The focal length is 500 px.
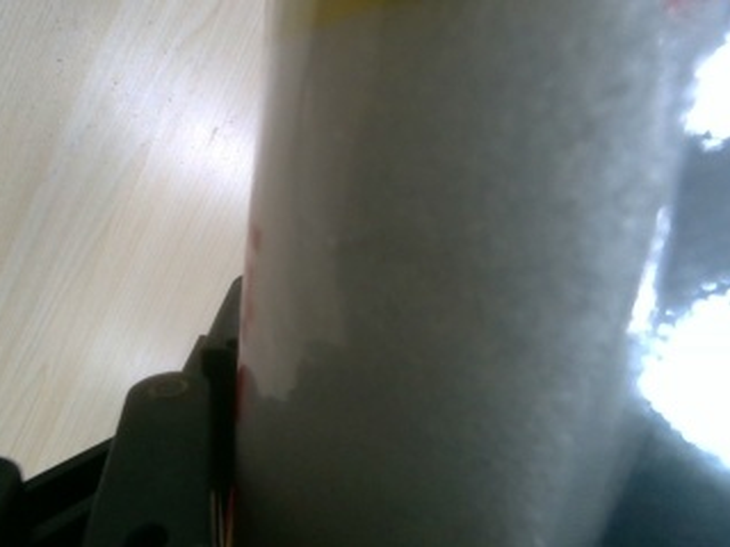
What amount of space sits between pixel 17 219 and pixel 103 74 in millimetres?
77

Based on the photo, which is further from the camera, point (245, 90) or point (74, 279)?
point (245, 90)

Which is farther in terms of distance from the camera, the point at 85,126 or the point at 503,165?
the point at 85,126

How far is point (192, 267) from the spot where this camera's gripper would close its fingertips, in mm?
335

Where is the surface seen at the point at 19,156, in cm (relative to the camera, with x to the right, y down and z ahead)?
(-14.2, -4.8, 19.1)

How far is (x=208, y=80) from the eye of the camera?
0.999ft

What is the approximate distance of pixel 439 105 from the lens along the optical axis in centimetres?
5.4

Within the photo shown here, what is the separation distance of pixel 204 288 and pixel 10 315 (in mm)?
237

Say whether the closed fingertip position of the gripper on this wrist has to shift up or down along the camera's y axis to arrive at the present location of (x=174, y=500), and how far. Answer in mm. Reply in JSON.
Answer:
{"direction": "down", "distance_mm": 18}

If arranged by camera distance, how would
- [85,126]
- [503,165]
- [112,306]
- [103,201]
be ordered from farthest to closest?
[112,306] > [103,201] > [85,126] > [503,165]

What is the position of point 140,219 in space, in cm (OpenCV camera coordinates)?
(-14.3, -3.4, 30.3)

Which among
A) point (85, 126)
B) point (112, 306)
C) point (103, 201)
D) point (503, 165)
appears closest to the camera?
point (503, 165)

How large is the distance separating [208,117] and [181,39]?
0.230 ft

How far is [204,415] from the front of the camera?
6.7 cm

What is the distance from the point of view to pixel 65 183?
0.223 m

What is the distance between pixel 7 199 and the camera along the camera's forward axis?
19.5 centimetres

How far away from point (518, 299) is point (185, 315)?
0.435 m

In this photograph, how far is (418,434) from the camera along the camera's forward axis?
0.060m

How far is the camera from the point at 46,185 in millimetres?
213

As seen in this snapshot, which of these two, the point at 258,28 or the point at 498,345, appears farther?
the point at 258,28

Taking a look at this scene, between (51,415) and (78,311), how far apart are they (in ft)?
0.262

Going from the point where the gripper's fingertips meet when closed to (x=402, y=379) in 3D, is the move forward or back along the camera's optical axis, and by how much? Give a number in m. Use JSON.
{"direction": "back", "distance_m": 0.053}

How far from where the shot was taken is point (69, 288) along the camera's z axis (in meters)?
0.262

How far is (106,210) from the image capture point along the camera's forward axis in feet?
0.865

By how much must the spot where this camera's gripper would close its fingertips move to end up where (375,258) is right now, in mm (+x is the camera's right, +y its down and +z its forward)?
(3, -8, -54)

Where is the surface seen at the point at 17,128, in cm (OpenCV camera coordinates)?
(-13.8, -5.8, 18.4)

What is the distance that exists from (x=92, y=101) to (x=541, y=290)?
0.230 m
